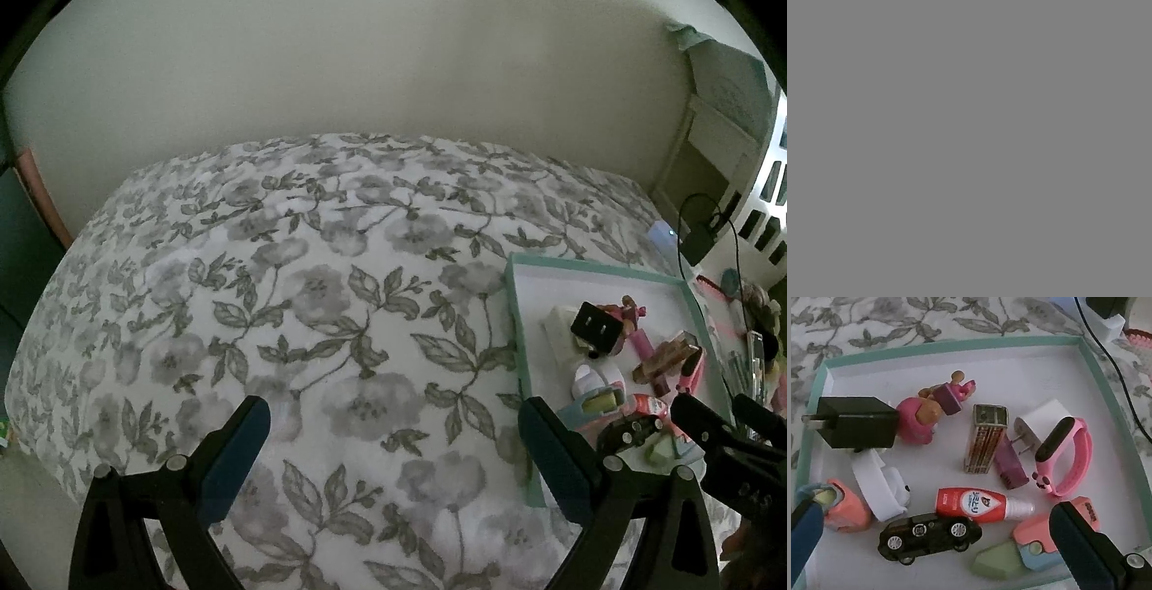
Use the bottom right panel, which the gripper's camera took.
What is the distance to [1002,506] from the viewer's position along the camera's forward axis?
0.648ft

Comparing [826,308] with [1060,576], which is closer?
[1060,576]

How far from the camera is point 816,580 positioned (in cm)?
17.7

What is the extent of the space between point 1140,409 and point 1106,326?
0.116 meters

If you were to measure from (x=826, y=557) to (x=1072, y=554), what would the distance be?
0.631 ft

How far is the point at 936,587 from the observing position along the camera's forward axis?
0.613 ft

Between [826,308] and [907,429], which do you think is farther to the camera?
[826,308]

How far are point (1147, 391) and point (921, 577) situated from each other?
31.8 cm

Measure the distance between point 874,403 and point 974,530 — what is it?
12.1 centimetres

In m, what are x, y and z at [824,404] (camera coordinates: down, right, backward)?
(-0.026, -0.101, -0.167)

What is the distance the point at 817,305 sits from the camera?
0.342m

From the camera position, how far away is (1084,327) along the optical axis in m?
0.328

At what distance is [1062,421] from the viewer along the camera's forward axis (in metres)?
0.207

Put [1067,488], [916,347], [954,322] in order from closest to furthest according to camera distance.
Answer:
1. [1067,488]
2. [916,347]
3. [954,322]

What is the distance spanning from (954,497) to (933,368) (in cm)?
14.6

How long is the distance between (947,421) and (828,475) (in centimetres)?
12.1

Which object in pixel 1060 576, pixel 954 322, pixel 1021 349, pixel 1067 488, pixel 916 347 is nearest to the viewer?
pixel 1060 576

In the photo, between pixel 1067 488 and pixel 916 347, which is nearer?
pixel 1067 488

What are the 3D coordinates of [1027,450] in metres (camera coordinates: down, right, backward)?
(0.006, 0.050, -0.239)

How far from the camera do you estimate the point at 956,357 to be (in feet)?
0.917

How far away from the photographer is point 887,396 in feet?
0.857

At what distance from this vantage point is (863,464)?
179 mm

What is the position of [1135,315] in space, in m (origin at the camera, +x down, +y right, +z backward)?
(-0.185, 0.261, -0.330)
